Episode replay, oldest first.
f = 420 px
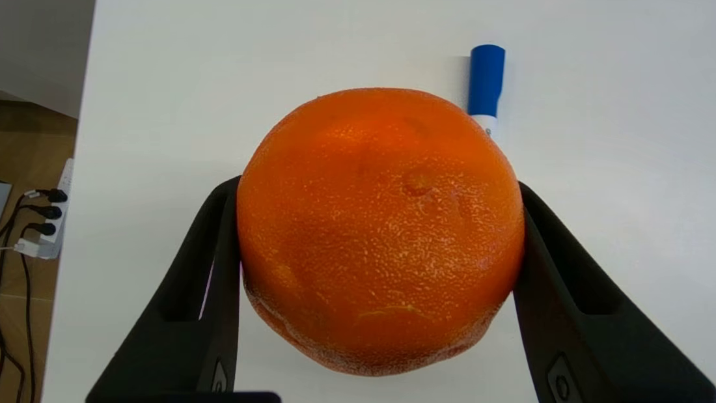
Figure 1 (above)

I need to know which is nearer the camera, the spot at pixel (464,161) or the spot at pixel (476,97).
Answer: the spot at pixel (464,161)
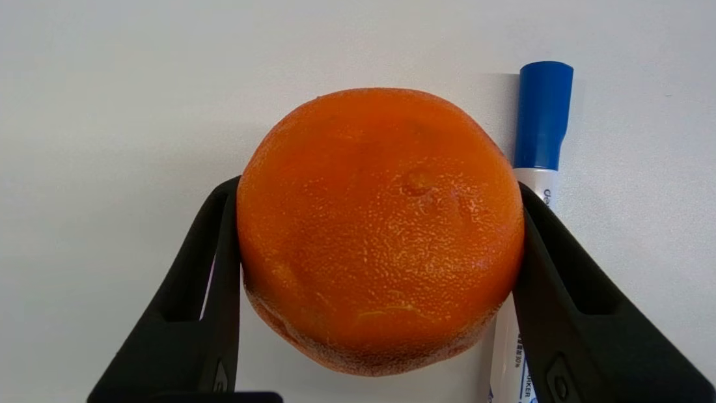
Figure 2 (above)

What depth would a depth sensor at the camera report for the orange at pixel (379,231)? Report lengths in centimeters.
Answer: 8.2 cm
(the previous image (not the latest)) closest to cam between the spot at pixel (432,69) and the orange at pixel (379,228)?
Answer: the orange at pixel (379,228)
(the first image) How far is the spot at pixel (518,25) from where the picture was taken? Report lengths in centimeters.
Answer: 24.8 cm
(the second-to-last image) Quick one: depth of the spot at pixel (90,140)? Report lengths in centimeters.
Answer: 25.3 cm
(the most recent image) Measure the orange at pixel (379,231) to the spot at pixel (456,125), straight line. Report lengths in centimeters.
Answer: 3.2 cm
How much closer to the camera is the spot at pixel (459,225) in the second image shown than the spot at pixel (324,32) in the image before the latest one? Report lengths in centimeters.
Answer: 16.9 cm
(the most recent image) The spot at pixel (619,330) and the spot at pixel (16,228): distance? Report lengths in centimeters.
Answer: 22.6 cm
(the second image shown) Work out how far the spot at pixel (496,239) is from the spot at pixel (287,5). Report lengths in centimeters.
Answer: 14.2 cm
